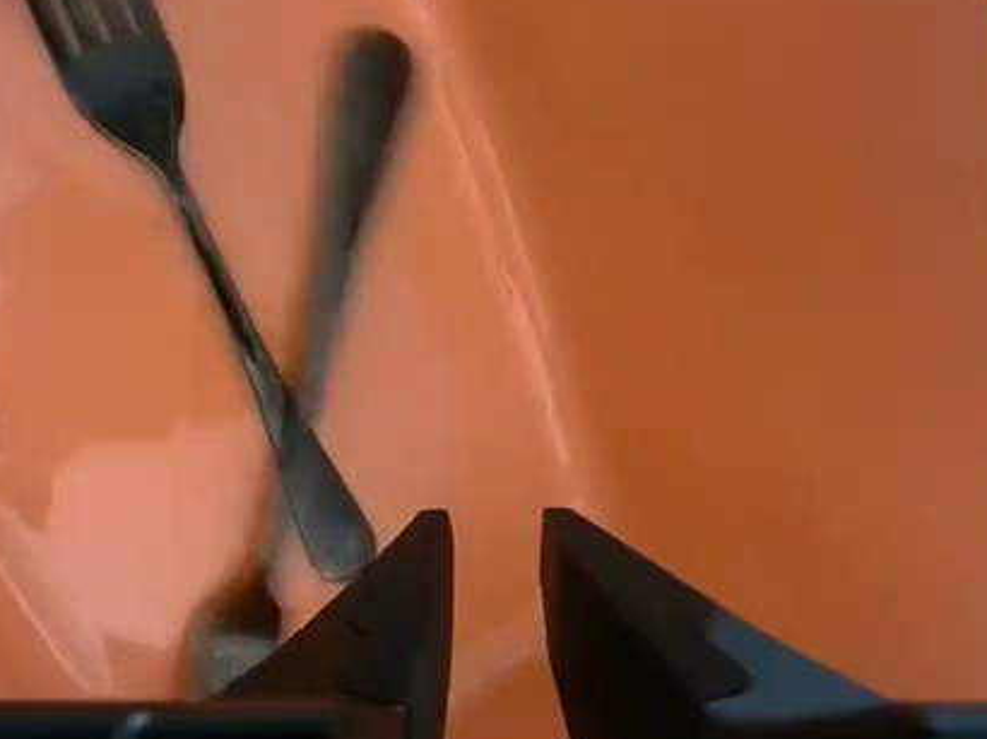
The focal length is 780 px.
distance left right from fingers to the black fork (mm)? 82 millimetres to the left
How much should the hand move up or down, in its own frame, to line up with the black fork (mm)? 77 millimetres up
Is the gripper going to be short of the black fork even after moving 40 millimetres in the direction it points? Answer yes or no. yes
